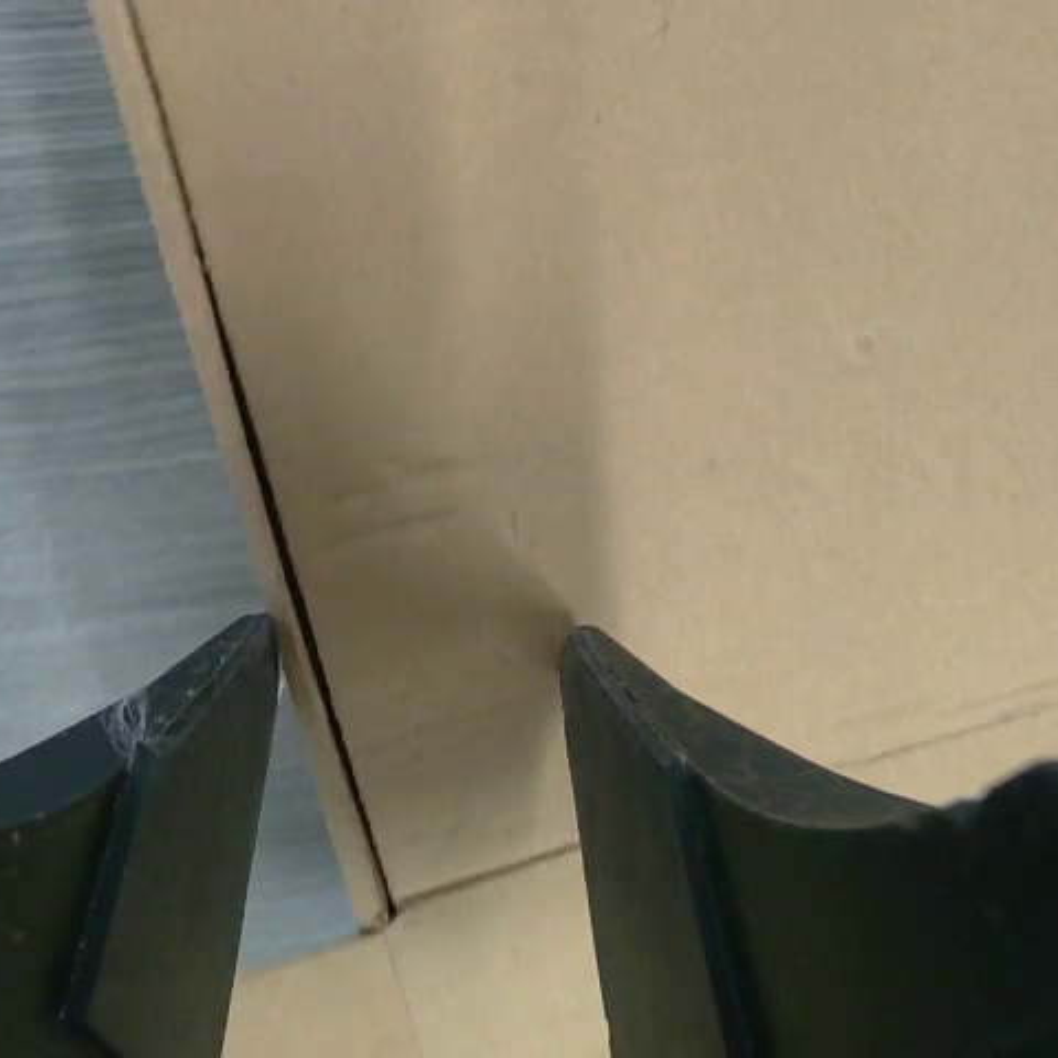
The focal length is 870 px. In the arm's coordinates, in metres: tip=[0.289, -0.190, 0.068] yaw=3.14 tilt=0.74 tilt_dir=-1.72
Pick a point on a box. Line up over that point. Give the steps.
Box: pixel (691, 329)
Going straight down, the gripper lands at: (407, 621)
Gap right in the image ≈ 0.052 m
Gap up in the image ≈ 0.053 m
Image right, in the arm's axes = (cos(yaw), sin(yaw)) = (cos(3.14), sin(3.14)) = (-1.000, 0.002)
Image up, in the arm's axes = (-sin(yaw), cos(yaw)) = (-0.002, -1.000)
Move = gap right · image right + gap up · image up = 0.052 · (-1.000, 0.002) + 0.053 · (-0.002, -1.000) = (-0.052, -0.053) m
Target = tip + move = (0.289, -0.190) + (-0.052, -0.053) = (0.237, -0.243) m
Distance to move = √((-0.052)² + (-0.053)²) = 0.074 m
Already lined up (within 0.02 m)? 0.074 ≥ 0.02, so no
